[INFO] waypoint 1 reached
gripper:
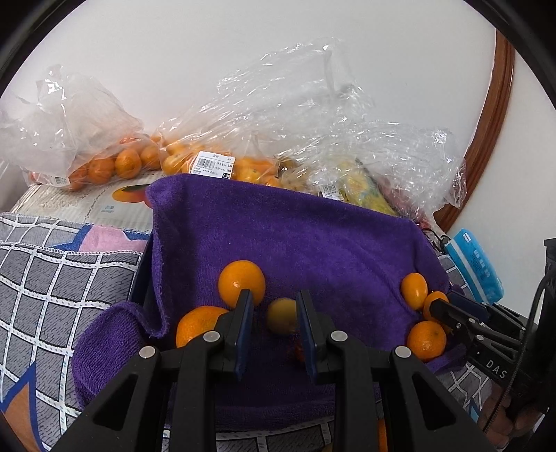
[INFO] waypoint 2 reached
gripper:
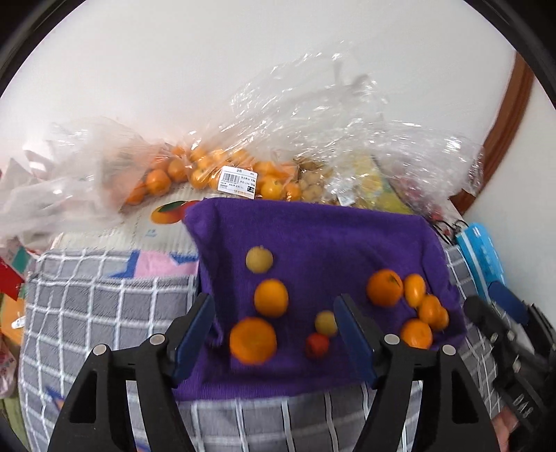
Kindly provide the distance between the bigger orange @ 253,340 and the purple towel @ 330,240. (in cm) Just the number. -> 16.7
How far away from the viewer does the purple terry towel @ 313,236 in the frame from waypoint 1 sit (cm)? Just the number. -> 23.6
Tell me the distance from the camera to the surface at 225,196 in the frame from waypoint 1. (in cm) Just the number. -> 20.9
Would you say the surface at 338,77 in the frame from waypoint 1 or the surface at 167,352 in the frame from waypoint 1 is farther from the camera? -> surface at 338,77 in the frame from waypoint 1
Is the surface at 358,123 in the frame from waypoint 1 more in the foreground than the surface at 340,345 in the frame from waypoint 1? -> No
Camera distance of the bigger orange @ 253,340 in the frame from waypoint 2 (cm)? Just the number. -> 16.1
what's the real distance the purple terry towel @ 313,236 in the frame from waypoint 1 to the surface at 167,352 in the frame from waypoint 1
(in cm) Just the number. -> 19.4
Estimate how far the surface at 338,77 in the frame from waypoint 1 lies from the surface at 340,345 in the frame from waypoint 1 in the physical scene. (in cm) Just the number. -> 38.1
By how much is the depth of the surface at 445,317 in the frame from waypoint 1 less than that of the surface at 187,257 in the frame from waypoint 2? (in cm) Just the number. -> 9.5
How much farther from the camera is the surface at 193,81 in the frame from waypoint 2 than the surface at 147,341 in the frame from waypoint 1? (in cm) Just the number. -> 14.9
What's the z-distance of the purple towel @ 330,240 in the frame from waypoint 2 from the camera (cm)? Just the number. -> 27.4
